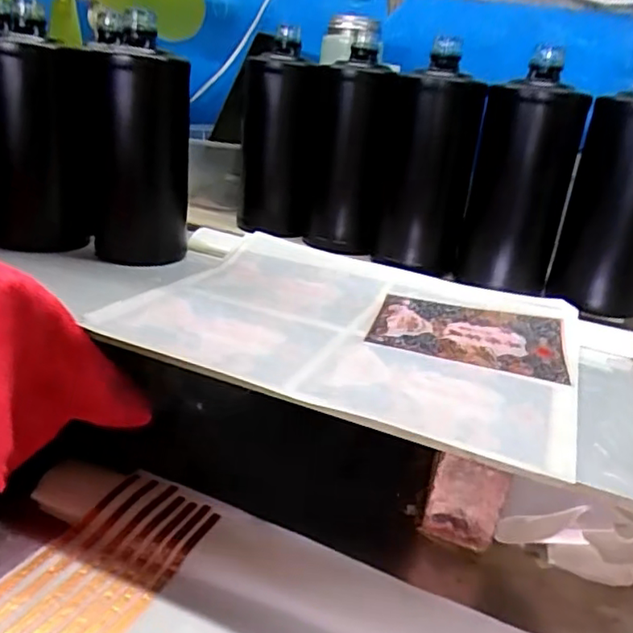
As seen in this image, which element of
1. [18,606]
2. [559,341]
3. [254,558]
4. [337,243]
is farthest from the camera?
[337,243]

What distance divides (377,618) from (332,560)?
0.156ft

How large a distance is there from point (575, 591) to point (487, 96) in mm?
377

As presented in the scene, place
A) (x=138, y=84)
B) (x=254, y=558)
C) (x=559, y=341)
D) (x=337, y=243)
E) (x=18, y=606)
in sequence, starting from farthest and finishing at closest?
(x=337, y=243) > (x=138, y=84) > (x=559, y=341) > (x=254, y=558) > (x=18, y=606)

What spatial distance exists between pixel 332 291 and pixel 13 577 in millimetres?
292

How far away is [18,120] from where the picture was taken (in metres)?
0.509

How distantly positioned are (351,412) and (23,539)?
0.228 meters

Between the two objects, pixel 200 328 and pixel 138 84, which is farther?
pixel 138 84

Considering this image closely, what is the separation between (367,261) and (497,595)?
0.949 ft

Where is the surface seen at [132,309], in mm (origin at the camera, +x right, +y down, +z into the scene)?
(-130, -5, 423)

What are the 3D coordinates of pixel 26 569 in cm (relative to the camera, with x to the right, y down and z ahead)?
(-17.2, 15.0, 35.5)

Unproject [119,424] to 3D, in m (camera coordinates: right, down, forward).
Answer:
(-0.133, 0.073, 0.405)

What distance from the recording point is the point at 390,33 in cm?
63.4

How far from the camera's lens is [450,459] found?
408 millimetres

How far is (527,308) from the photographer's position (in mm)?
484

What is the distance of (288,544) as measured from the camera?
39.4 centimetres

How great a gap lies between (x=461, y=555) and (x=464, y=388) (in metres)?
0.138

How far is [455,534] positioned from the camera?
420mm

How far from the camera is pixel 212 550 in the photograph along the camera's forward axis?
1.251 feet

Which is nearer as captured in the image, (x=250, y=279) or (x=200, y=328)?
(x=200, y=328)

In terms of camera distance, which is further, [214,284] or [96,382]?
[214,284]

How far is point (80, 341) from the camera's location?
388 millimetres

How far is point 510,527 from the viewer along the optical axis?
0.426 metres
